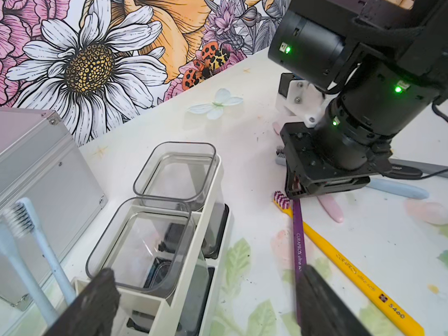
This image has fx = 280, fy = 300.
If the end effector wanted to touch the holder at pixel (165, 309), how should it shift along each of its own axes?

Left by 2.9 centimetres, then down by 9.6 centimetres, then forward by 5.1 centimetres

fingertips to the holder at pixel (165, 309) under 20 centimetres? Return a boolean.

True

